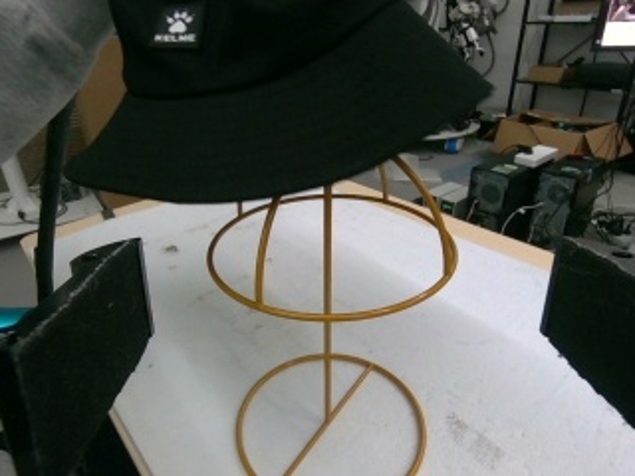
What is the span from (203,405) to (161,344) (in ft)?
0.346

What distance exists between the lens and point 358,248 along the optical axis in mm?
636

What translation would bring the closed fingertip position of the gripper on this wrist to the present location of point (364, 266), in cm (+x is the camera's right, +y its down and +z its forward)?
(5.9, 3.3, 47.8)

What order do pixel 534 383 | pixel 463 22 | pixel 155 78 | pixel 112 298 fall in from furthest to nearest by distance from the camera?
pixel 463 22 > pixel 534 383 > pixel 155 78 > pixel 112 298

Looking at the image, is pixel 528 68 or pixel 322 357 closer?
pixel 322 357

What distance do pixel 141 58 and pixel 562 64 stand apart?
3626 millimetres

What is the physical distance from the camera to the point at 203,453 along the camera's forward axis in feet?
1.127

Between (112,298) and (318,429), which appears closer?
(112,298)

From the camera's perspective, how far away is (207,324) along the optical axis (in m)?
0.488

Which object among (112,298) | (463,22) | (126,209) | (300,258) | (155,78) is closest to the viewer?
(112,298)

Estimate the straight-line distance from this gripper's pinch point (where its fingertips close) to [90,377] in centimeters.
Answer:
6.5

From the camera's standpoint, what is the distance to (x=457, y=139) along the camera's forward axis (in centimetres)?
326.9

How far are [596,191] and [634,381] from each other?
2177 millimetres

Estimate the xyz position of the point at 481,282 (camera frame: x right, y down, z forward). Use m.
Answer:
(0.206, 0.056, 0.552)

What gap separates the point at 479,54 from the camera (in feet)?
11.466

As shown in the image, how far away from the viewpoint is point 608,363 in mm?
77

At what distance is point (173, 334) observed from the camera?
47.3 centimetres

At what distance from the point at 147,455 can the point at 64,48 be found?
0.333m

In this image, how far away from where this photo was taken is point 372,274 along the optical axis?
1.881 feet

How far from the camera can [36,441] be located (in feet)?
0.164

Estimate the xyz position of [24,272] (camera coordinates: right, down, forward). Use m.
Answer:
(-1.347, 0.160, 1.917)

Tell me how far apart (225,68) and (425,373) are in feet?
1.074

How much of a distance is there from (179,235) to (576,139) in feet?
7.755

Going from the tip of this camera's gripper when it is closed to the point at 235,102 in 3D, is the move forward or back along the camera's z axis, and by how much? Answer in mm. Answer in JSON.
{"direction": "forward", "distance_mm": 116}

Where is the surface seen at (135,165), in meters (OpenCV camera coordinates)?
(-0.098, -0.039, 0.229)

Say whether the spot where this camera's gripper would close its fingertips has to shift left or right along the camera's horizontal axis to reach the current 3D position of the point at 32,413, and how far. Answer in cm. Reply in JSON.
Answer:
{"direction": "left", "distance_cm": 3.8}

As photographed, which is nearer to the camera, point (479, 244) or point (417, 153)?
point (479, 244)
